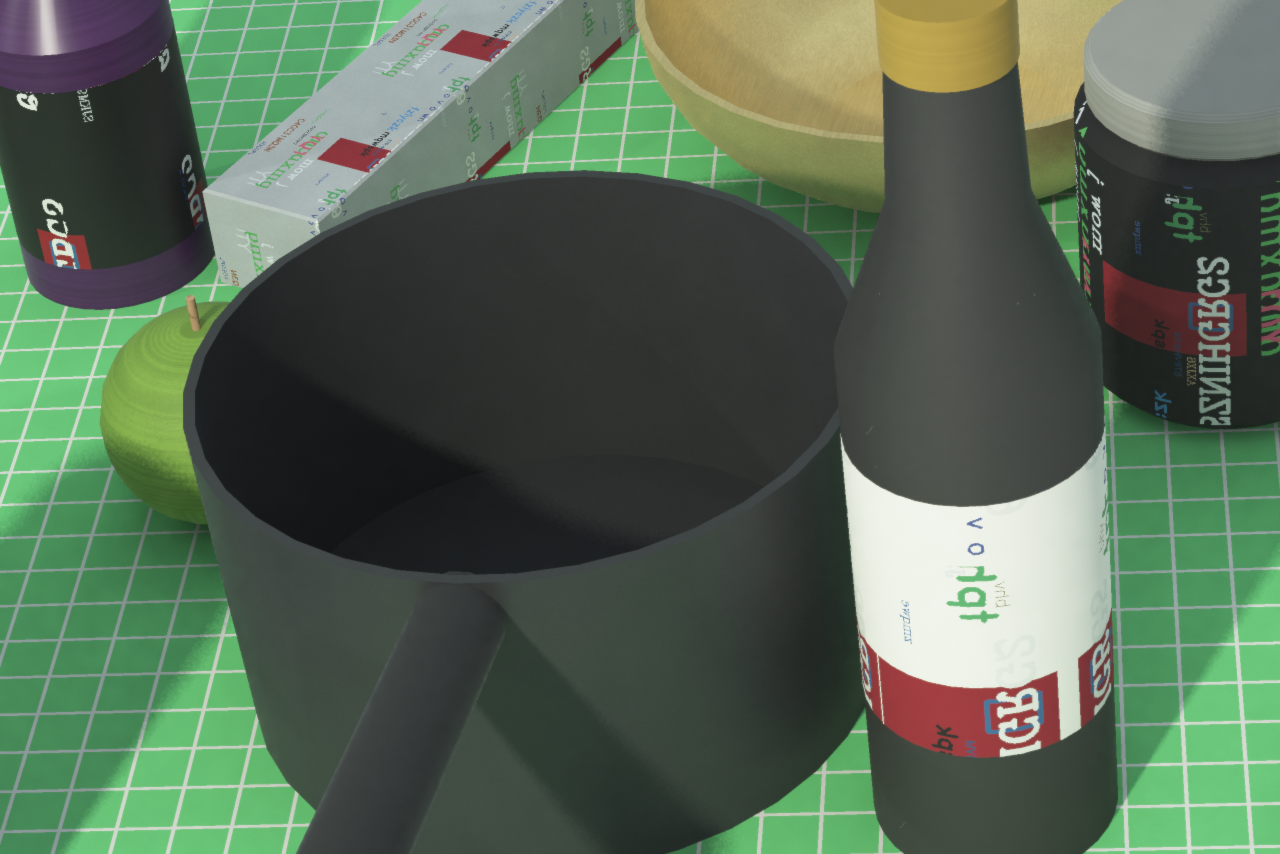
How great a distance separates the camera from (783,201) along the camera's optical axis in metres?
1.144

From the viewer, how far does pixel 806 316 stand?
0.972 metres

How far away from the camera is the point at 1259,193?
97.9 centimetres

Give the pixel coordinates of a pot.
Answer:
(529,451)

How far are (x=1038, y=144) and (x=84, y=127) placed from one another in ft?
0.906

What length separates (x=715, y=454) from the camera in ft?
3.389

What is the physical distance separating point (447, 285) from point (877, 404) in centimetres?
21.1

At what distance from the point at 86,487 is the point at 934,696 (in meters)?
0.300

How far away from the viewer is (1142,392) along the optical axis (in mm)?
1030

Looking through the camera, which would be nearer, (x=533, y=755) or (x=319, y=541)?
(x=533, y=755)

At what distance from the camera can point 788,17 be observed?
119.8 centimetres

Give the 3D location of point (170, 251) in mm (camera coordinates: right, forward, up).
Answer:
(-141, 1132, 53)

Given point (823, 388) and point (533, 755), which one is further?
point (823, 388)

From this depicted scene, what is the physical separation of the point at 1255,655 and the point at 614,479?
187 mm

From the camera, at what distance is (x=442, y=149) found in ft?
3.764

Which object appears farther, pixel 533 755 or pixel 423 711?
pixel 533 755

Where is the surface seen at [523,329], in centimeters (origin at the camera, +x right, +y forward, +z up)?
(-3.2, 102.2, 2.6)

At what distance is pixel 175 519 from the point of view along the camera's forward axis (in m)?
1.050
